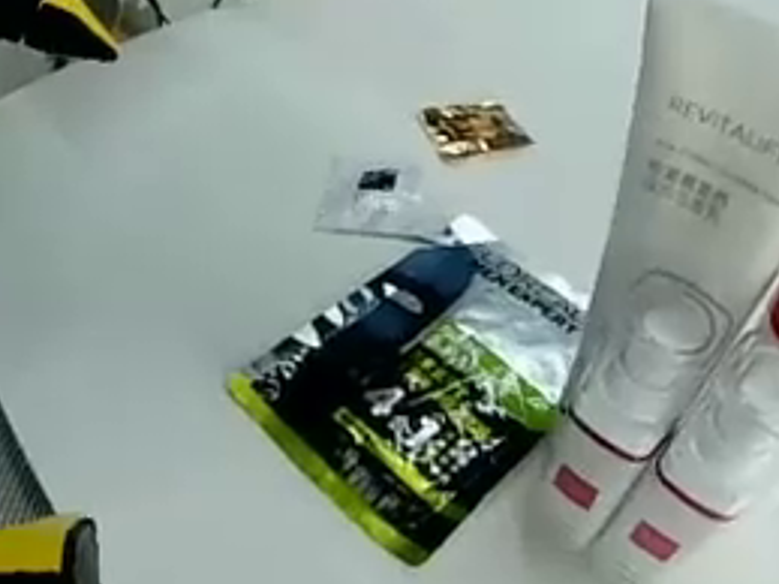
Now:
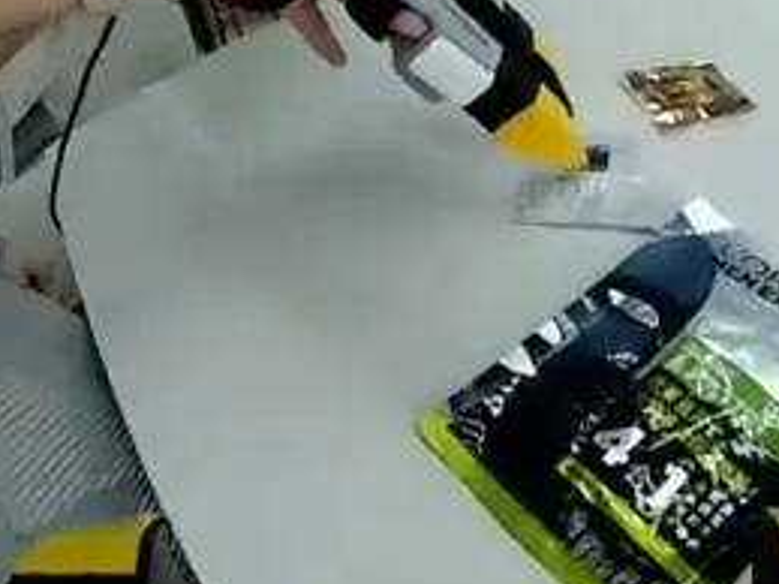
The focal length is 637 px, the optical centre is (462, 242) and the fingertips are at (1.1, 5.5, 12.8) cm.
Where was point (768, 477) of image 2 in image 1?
[506, 429]
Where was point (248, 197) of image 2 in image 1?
[94, 196]
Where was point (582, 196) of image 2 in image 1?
[369, 210]
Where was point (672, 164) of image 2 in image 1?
[449, 186]
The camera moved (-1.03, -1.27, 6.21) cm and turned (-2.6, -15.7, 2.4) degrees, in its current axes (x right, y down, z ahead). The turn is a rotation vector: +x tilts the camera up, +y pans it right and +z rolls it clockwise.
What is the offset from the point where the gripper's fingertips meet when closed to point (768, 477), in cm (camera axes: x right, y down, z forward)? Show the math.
In image 1: (506, 429)
Lens distortion: too large to triangulate
Estimated depth ≈ 18.0 cm
Right of the camera ≈ 9.9 cm
Down from the camera ≈ 7.6 cm
From the fingertips = (right, down, depth) - fingertips = (9.9, 7.6, 18.0) - (1.1, 5.5, 12.8) = (8.8, 2.1, 5.2) cm
Is that point where the fingertips would close? no
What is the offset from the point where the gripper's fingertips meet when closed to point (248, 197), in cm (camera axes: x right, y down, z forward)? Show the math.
In image 1: (94, 196)
Lens distortion: too large to triangulate
Estimated depth ≈ 32.5 cm
Right of the camera ≈ -11.4 cm
Down from the camera ≈ -2.4 cm
From the fingertips = (right, down, depth) - fingertips = (-11.4, -2.4, 32.5) - (1.1, 5.5, 12.8) = (-12.5, -7.9, 19.7) cm
Is that point where the fingertips would close? no
